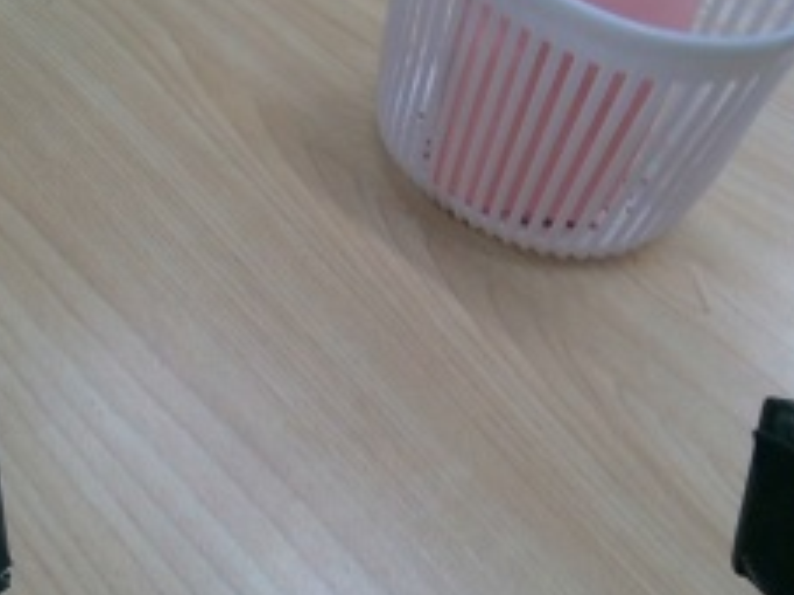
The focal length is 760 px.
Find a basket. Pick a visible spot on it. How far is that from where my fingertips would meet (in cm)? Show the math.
Where the fingertips would meet: at (359, 421), depth ≈ 11.2 cm
Basket: at (592, 106), depth ≈ 20.6 cm
Ahead = object depth - fingertip depth = 20.6 - 11.2 = 9.4 cm
Right of the fingertips ≈ 7.1 cm
Down from the fingertips ≈ -8.0 cm
Distance = sqrt(ahead^2 + right^2 + down^2) = sqrt(9.4^2 + 7.1^2 + (-8.0)^2) = 14.2 cm
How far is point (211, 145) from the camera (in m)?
0.294
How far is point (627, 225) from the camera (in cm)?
24.5
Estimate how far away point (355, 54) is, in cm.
33.2
